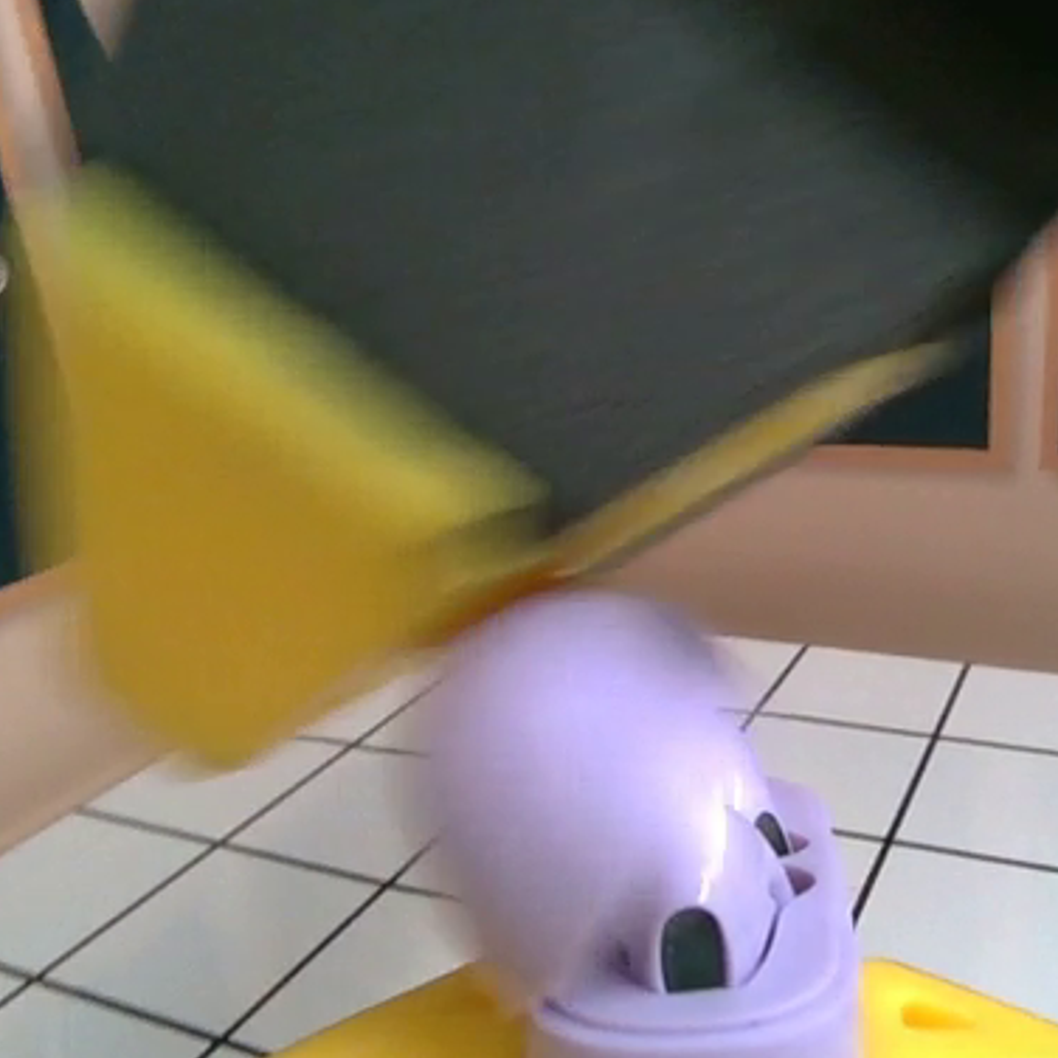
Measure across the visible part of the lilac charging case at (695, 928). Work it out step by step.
Real size: about 2.2 cm
Edge pixels: (509, 984), (846, 884)
Size in the image = sqrt((846 - 509)^2 + (984 - 884)^2) = 352 px
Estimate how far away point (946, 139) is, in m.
0.068
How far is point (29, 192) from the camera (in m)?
0.552
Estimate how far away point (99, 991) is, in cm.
43.7
